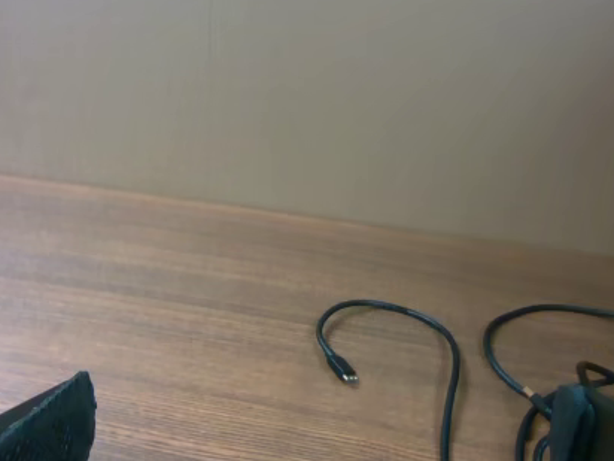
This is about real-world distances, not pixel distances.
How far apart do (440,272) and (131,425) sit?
0.347 meters

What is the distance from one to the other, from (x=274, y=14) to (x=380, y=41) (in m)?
0.124

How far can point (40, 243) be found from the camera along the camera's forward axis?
0.517 meters

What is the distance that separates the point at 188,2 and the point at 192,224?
0.256 meters

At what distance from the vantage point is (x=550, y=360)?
16.04 inches

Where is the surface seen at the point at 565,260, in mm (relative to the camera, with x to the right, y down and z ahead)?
(323, 37, 584)

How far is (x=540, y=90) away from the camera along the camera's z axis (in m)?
0.540

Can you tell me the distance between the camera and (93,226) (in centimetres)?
56.5

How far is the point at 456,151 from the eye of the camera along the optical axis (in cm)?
58.3

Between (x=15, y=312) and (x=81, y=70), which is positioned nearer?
(x=15, y=312)

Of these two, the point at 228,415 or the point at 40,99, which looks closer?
the point at 228,415

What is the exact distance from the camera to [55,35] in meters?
0.598

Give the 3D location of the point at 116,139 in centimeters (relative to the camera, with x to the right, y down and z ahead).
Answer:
(-24.8, -11.9, 64.4)

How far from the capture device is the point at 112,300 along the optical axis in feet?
1.440

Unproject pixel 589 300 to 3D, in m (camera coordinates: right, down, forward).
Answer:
(0.305, 0.076, 0.503)

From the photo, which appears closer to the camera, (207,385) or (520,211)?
(207,385)

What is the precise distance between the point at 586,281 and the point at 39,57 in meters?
0.714

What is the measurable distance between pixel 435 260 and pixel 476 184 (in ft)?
0.390

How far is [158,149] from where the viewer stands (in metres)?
0.641

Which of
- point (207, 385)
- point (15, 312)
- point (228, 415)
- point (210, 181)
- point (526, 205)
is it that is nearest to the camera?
point (228, 415)

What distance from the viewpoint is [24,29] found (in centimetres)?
60.0

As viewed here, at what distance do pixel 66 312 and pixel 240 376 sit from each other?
0.552 feet

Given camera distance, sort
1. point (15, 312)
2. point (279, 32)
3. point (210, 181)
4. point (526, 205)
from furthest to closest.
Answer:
point (210, 181), point (526, 205), point (279, 32), point (15, 312)
